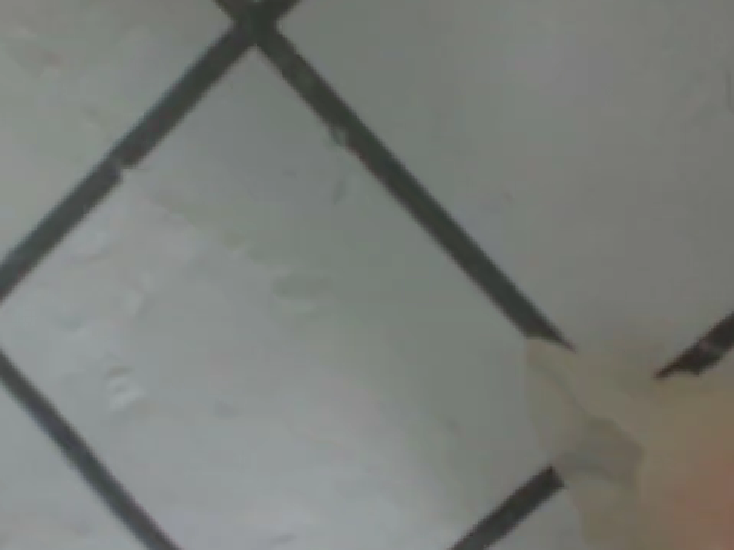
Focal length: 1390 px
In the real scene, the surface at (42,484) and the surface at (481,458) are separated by 48 mm, point to point.
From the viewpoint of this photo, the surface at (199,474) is 147 mm away.
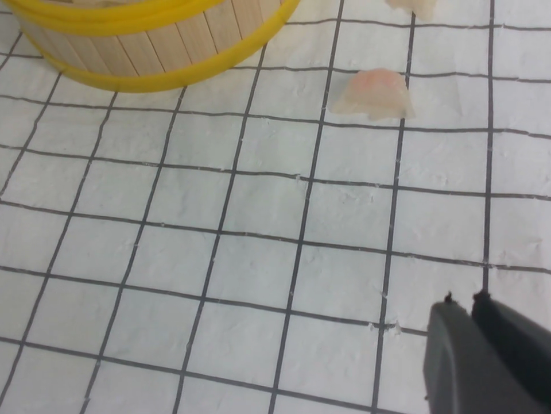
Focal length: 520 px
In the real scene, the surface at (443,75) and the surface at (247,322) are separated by 198 mm, point to point.
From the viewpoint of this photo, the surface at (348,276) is 286 mm away.
